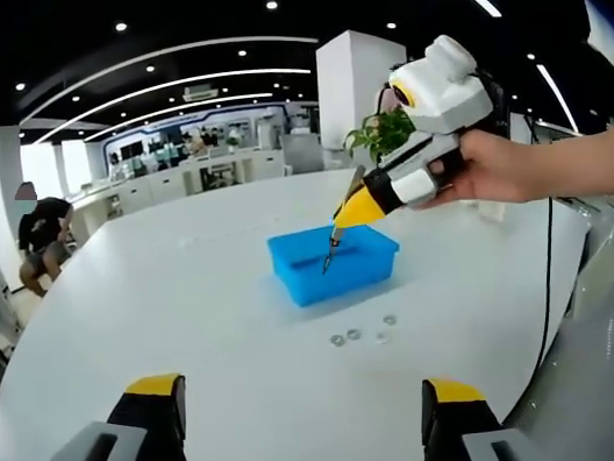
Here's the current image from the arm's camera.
I'm trying to tell which is farther from the camera, the point at column 276, row 391 or the point at column 262, row 256.

point at column 262, row 256

What's the depth of the point at column 437, row 178 in this frame, in metres? Round it.

0.18

Tell me how far it is between the point at column 276, row 391 and the point at column 332, row 96. [metres] Round it.

3.56

Looking at this photo, what's the depth of the point at column 170, row 141, in metres? Round it.

4.34

What depth does the camera see the point at column 332, row 96 at, in metres? Round it.

3.08

When you look at this picture and think about how far things are from the camera, which would you say is nearer, the point at column 135, row 190 or the point at column 295, row 416?

point at column 295, row 416

